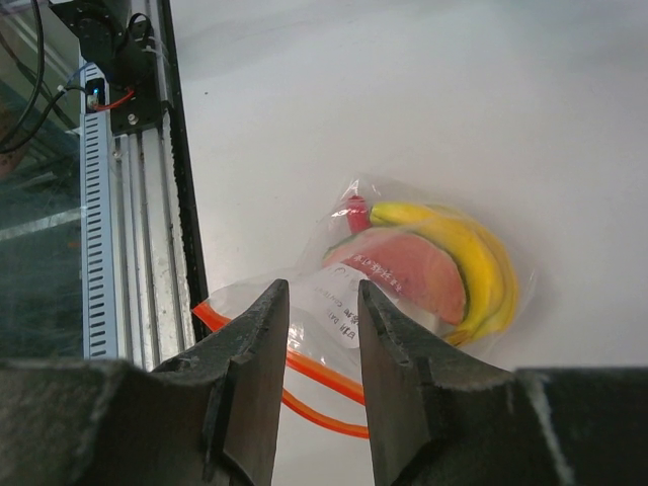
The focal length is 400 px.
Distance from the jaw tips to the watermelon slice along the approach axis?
11.8 centimetres
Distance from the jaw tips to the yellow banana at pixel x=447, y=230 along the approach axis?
15.9 centimetres
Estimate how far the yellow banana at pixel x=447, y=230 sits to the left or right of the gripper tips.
11.5 centimetres right
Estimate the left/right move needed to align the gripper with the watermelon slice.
6.4 centimetres right
